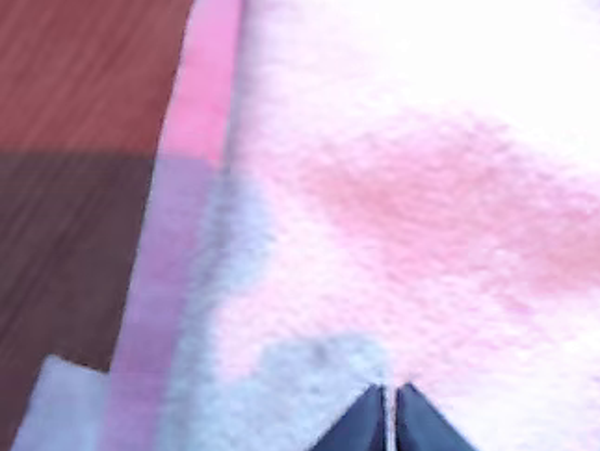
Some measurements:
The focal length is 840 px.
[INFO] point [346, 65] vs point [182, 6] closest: Point [346, 65].
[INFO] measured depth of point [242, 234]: 17.8cm.
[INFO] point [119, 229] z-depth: 20.3cm.
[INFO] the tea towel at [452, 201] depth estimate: 18.2cm.
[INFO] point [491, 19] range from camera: 19.9cm.
